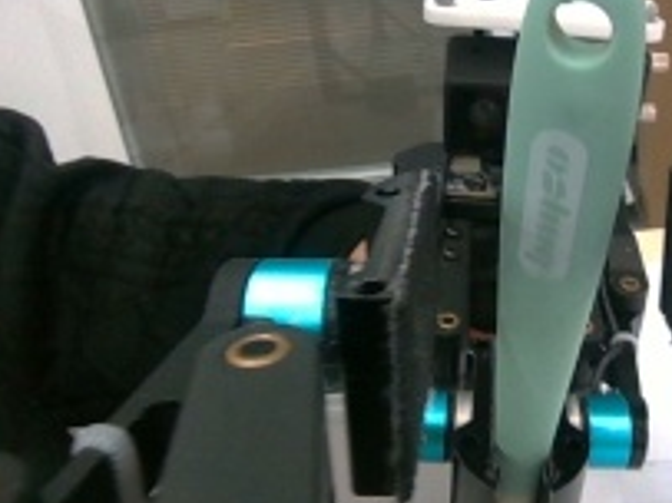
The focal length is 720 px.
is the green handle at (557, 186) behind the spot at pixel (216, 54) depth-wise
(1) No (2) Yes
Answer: (1)
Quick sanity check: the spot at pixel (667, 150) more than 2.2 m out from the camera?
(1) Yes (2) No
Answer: (2)
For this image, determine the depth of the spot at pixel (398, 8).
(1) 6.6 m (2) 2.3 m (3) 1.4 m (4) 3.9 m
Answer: (2)
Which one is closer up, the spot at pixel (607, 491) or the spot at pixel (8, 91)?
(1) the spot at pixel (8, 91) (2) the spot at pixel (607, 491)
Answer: (2)
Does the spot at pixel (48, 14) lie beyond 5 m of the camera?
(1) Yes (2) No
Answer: (2)
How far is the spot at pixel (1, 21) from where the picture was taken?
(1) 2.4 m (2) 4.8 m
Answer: (1)
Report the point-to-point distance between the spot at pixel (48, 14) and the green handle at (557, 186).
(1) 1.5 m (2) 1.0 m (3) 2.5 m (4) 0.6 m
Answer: (3)
